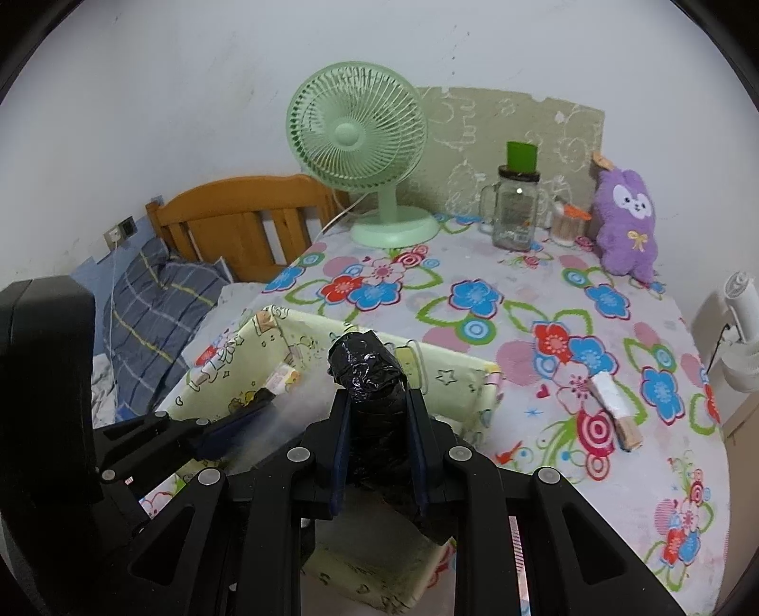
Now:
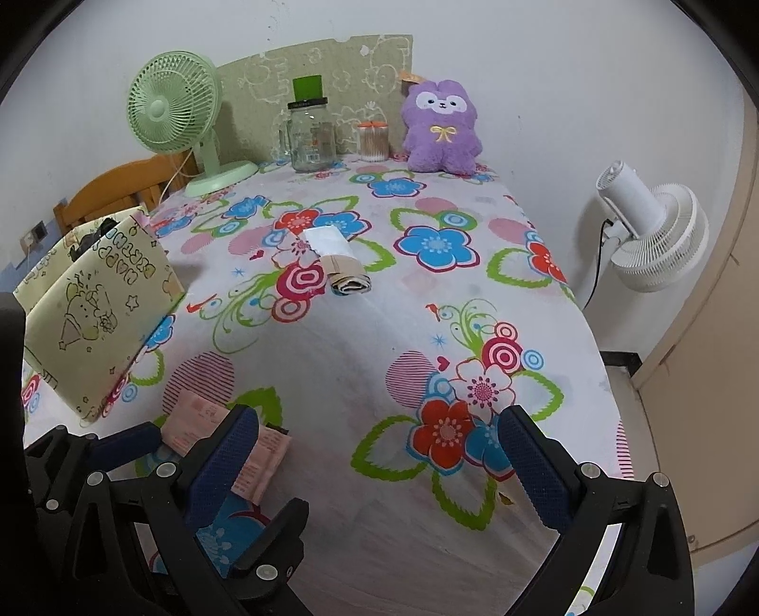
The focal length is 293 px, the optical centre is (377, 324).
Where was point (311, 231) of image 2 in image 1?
[597, 378]
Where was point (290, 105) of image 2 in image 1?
[502, 172]
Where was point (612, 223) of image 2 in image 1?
[729, 327]
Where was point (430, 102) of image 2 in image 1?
[627, 201]
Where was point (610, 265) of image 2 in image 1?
[720, 362]
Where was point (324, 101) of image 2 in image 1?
[537, 177]
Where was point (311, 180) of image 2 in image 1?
[524, 267]
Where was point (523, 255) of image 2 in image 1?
[702, 400]
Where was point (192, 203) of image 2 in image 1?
[379, 260]
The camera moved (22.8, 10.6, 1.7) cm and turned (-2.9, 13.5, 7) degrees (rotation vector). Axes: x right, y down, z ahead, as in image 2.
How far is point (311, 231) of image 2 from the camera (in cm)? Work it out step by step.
In image 1: (597, 378)
Lens distortion: too large to triangulate
Depth ≈ 25.9 cm
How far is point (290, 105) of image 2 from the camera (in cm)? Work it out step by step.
In image 1: (502, 172)
Lens distortion: too large to triangulate
Depth ≈ 38.7 cm
